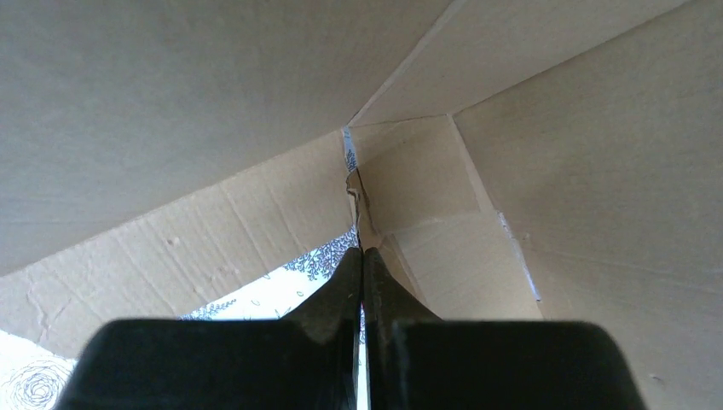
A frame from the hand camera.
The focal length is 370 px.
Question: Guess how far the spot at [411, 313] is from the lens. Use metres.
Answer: Somewhere near 0.080 m.

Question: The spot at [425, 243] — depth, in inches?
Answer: Roughly 8.2 in.

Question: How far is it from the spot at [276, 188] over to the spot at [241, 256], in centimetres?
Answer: Approximately 4.1 cm.

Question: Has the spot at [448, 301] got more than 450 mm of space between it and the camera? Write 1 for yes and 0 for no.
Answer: 0

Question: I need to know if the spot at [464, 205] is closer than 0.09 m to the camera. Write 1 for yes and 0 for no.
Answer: 0

